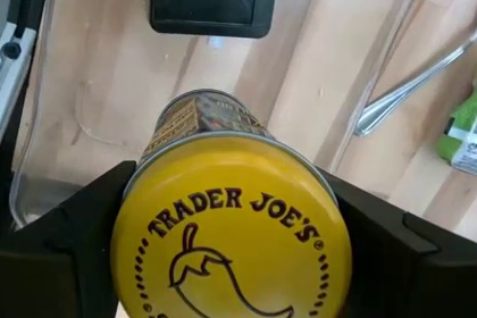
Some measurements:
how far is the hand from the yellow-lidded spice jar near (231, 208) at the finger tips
0.042 metres

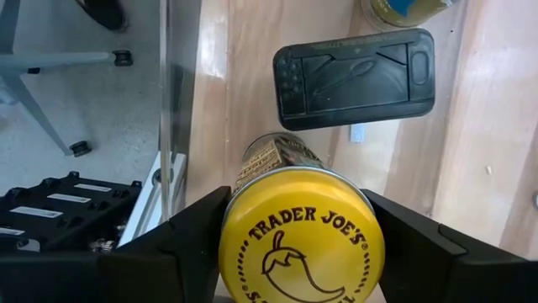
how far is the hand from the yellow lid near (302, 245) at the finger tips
0.038 metres

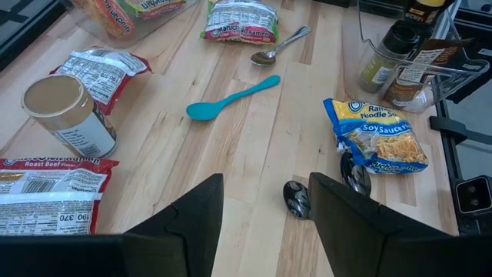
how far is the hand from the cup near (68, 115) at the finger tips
0.246 metres

